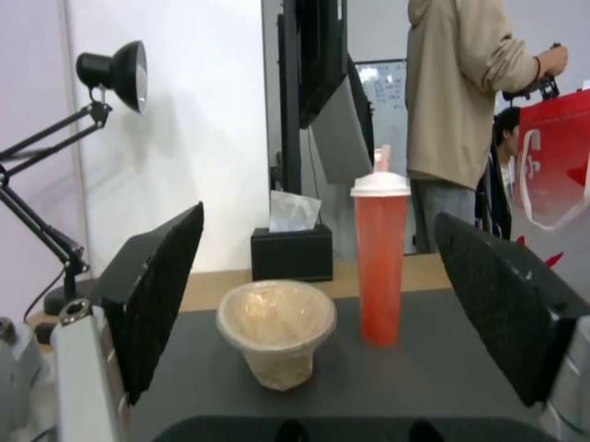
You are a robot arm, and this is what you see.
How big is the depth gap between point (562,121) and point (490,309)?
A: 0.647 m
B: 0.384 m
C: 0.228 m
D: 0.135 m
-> B
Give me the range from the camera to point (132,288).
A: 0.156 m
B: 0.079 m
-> B
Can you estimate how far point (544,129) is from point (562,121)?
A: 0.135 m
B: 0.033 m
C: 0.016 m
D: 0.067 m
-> B
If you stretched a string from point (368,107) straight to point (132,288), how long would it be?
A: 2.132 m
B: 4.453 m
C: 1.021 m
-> A
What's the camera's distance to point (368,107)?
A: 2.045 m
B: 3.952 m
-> A
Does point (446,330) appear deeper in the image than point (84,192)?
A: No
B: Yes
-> A
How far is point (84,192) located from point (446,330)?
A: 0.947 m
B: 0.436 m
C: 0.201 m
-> A
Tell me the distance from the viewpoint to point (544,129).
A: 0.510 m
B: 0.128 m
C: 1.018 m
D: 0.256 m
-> A
